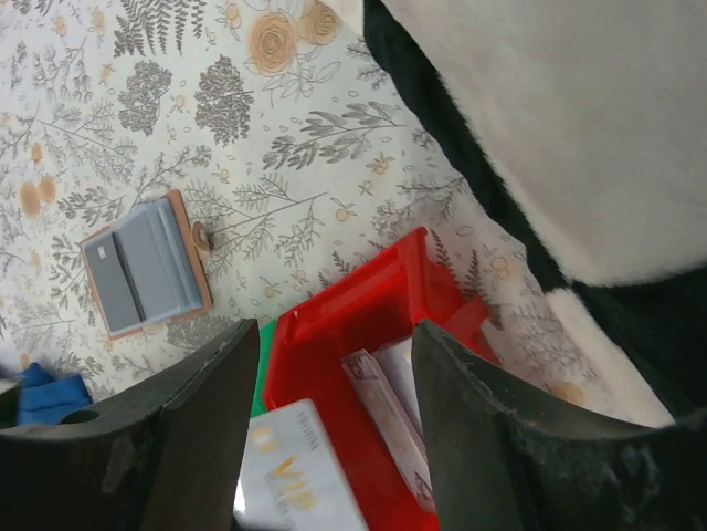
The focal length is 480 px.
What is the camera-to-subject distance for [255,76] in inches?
13.26

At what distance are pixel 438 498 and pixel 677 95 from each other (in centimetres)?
9.9

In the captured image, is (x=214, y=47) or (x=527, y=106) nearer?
(x=527, y=106)

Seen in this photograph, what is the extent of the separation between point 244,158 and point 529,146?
0.259m

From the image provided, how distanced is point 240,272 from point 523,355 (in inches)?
8.49

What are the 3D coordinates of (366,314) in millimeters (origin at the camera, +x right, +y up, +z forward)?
(7, -30, 289)

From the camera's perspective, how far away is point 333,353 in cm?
31.4

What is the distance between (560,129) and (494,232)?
0.160 m

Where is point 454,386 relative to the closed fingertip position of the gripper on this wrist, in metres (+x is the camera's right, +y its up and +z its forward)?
(0.027, -0.004, -0.052)

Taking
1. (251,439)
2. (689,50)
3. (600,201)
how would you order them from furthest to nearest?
(251,439), (600,201), (689,50)

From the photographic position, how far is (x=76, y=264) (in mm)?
483

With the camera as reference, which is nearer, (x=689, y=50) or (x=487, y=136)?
(x=689, y=50)

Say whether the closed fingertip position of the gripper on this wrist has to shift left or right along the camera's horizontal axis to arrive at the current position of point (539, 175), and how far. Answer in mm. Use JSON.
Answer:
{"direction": "right", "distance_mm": 60}

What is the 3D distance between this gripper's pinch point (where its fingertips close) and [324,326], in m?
0.144

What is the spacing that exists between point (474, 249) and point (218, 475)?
0.701ft

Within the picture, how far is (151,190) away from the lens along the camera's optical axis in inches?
16.09

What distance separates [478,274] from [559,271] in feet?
0.339

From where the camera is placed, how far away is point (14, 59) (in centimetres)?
47.7

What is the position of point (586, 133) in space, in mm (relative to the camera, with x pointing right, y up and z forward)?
(54, 31, 112)

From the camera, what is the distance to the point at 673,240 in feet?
0.356

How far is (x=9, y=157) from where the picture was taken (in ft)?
1.683

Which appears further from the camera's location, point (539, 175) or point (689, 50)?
point (539, 175)

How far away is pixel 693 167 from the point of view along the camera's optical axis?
0.315 feet

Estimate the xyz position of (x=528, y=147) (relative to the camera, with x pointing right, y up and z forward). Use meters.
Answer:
(0.049, 0.033, 0.136)

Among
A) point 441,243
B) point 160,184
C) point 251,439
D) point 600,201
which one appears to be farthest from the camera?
point 160,184

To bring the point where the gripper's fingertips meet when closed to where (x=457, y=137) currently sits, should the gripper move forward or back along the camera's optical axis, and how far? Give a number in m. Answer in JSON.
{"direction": "forward", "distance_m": 0.048}

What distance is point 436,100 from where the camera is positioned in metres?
0.198
